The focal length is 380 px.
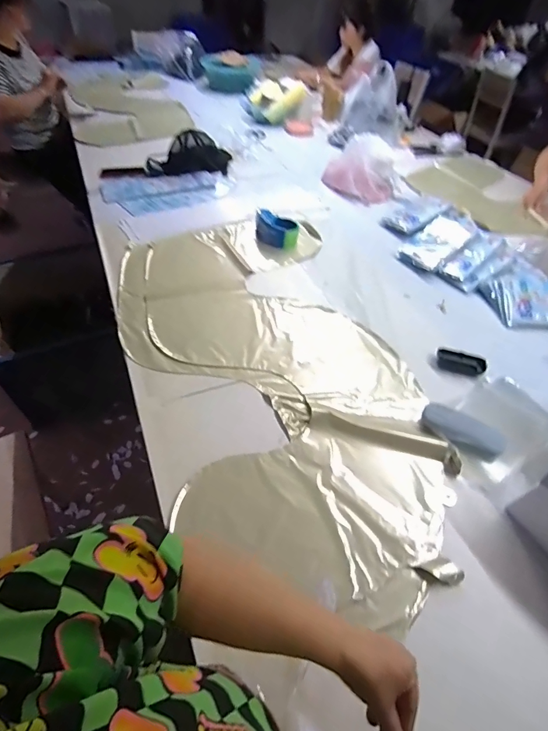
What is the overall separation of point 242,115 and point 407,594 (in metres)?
2.624

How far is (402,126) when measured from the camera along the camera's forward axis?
233.8cm

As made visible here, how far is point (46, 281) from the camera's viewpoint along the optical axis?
1.845 m

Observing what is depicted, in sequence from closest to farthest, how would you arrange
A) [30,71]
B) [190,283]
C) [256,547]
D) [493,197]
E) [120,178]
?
[256,547], [190,283], [120,178], [493,197], [30,71]

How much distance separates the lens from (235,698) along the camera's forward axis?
30.9 cm

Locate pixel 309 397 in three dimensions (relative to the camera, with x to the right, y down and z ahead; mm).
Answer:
(77, 71, 840)

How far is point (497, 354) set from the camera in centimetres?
98.4

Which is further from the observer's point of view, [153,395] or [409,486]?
[153,395]

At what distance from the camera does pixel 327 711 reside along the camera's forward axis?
1.540 ft

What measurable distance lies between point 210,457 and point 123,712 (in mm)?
513

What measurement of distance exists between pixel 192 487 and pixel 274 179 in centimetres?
148.5

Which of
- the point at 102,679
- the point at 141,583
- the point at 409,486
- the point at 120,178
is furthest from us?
the point at 120,178

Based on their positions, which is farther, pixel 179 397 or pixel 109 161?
pixel 109 161

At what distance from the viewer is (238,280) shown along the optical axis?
1115mm

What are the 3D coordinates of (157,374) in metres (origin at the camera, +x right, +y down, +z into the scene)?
(-0.256, 0.020, 0.843)

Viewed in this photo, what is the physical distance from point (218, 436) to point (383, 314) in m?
0.578

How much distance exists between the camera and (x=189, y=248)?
46.64 inches

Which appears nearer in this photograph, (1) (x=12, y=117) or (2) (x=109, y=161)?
(2) (x=109, y=161)

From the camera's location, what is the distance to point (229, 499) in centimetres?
66.7

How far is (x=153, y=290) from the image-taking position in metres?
1.068

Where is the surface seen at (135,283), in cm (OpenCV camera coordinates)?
(-38.7, -22.9, 107.0)

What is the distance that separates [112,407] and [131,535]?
1586 mm

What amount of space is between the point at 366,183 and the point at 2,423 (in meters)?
1.999
